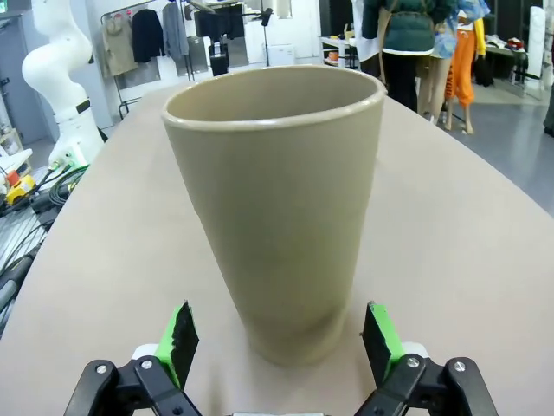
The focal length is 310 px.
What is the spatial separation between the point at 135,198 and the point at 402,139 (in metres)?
0.383

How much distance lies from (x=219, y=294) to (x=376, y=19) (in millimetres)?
1999

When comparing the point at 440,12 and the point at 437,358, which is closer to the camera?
the point at 437,358

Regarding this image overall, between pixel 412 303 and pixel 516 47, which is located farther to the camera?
pixel 516 47

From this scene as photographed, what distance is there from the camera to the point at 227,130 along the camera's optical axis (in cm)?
8.1

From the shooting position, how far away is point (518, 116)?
2891 mm

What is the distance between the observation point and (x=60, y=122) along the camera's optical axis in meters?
0.693

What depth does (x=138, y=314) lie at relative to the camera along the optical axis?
225mm

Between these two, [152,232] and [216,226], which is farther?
[152,232]

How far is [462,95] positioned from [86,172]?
2.851 m

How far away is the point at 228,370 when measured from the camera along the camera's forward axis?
0.609 feet

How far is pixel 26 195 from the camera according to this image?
65.0 centimetres

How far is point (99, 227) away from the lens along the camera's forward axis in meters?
0.323

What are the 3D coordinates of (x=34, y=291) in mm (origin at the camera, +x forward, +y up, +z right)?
(247, -75, -252)

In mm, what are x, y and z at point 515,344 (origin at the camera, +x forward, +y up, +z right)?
(166, -91, 172)

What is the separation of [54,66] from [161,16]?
3.437 meters

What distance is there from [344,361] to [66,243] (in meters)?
0.319

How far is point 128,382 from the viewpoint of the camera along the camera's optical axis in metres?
0.083

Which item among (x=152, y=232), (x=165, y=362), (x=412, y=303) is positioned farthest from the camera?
(x=152, y=232)

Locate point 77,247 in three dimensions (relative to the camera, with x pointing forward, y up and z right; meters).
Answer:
(0.299, -0.032, -0.224)

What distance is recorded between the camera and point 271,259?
0.116 meters

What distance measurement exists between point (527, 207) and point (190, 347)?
1.219 ft

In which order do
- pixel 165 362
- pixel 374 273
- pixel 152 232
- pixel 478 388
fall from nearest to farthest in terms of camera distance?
pixel 478 388 < pixel 165 362 < pixel 374 273 < pixel 152 232
